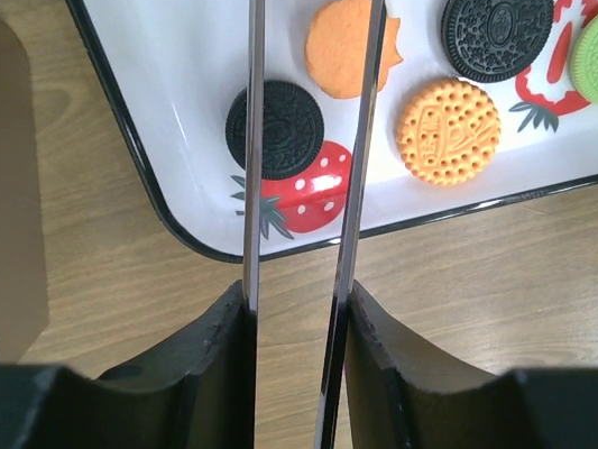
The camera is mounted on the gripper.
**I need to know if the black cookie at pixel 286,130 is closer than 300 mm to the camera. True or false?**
true

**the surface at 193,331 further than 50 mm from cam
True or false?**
true

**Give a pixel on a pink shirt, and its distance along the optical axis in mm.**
I can't answer that: there isn't a pink shirt in the photo.

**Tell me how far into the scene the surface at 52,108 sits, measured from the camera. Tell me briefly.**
Looking through the camera, the surface at 52,108 is about 213 mm away.

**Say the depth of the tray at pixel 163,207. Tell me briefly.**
The tray at pixel 163,207 is at a depth of 216 mm.

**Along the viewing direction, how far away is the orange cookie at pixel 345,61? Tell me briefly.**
Along the camera's viewing axis, the orange cookie at pixel 345,61 is 188 mm out.

